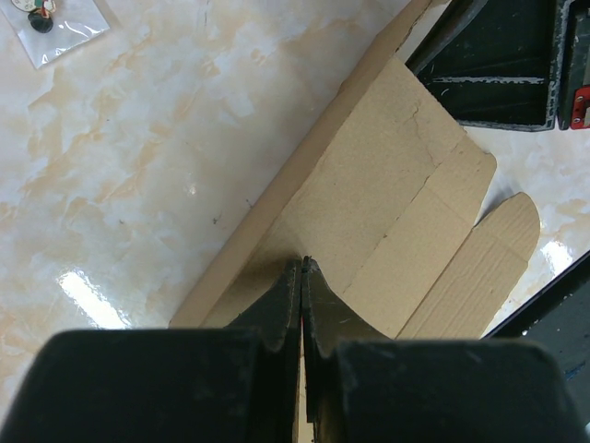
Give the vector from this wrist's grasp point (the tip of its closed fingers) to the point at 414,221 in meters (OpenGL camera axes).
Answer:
(0.053, 0.019, -0.021)

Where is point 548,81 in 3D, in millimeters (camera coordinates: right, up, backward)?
(98, 55, -140)

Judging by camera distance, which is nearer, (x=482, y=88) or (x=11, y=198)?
(x=482, y=88)

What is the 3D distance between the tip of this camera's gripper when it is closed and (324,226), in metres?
0.02

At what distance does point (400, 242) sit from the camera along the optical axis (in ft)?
0.56

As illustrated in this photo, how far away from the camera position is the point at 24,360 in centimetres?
21.1

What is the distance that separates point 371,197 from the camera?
156mm

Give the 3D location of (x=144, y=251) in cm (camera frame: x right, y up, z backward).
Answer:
(-9.4, -1.8, -21.7)

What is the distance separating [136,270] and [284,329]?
0.556 feet

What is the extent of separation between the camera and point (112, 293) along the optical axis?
217mm

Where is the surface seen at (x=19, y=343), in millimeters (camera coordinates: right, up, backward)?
(-164, -71, -209)

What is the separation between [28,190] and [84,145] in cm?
3.9

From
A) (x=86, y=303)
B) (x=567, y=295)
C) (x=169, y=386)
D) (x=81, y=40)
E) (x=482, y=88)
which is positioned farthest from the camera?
(x=567, y=295)

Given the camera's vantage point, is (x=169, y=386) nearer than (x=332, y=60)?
Yes

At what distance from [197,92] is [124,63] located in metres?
0.04

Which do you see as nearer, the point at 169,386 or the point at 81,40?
the point at 169,386

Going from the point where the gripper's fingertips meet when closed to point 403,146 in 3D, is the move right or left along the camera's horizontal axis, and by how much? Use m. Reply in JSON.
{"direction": "right", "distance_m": 0.044}

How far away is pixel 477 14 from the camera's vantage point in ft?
0.47

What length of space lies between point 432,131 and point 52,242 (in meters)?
0.21

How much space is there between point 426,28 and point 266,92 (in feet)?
0.38

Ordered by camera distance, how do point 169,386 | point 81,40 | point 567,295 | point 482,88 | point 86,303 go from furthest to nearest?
point 567,295 → point 86,303 → point 81,40 → point 482,88 → point 169,386

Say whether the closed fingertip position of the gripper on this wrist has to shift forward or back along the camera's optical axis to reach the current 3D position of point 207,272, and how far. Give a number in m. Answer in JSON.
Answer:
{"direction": "forward", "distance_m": 0.068}

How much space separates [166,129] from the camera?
8.28 inches

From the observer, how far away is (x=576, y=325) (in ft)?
0.99

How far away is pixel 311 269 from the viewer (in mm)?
129

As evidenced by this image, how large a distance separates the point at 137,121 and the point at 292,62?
3.89 inches

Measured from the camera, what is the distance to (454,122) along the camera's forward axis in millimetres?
160
